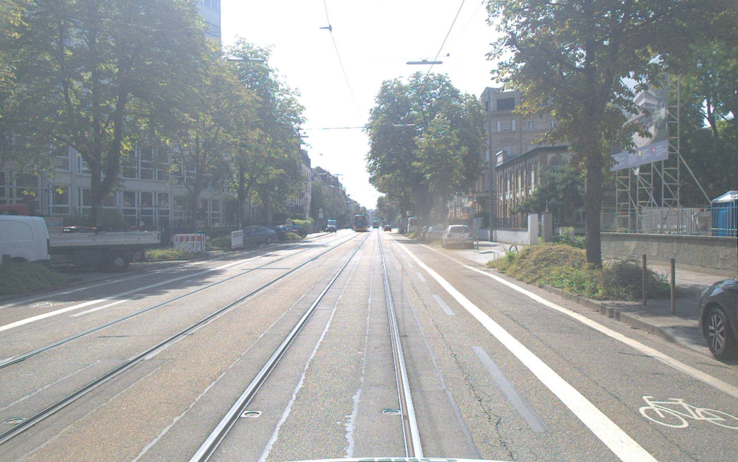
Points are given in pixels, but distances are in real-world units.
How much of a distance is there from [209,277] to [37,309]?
6580 millimetres

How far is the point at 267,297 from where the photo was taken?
13.2 meters

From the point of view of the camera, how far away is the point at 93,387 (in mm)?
6256

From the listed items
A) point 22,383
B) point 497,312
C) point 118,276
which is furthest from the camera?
point 118,276

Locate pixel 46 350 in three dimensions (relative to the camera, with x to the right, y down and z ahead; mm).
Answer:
(-4318, 1545, 8155)

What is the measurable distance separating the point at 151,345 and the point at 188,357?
0.85 meters

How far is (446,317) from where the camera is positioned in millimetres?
10433

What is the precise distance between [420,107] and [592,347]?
193 ft

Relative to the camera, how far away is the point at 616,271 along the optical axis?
1372cm

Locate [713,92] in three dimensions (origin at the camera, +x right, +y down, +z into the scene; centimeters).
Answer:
(1773, -668, 3249)

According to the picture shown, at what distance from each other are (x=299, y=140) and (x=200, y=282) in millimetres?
39068

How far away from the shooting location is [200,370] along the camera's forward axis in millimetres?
6806

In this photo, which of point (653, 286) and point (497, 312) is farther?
point (653, 286)

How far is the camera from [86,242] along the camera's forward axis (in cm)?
2019

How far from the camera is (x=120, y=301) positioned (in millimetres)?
13134

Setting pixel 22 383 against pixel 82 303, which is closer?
pixel 22 383

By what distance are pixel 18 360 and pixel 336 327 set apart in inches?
165

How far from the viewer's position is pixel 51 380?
255 inches

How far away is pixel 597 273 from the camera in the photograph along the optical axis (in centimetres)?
1395

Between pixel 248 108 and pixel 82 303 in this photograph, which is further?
pixel 248 108

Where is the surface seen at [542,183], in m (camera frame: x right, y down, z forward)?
(13.80, -3.44, 51.31)

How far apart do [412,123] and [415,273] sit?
4085 centimetres

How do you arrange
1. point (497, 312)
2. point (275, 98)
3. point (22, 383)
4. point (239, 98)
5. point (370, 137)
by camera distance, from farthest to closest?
point (370, 137) → point (275, 98) → point (239, 98) → point (497, 312) → point (22, 383)
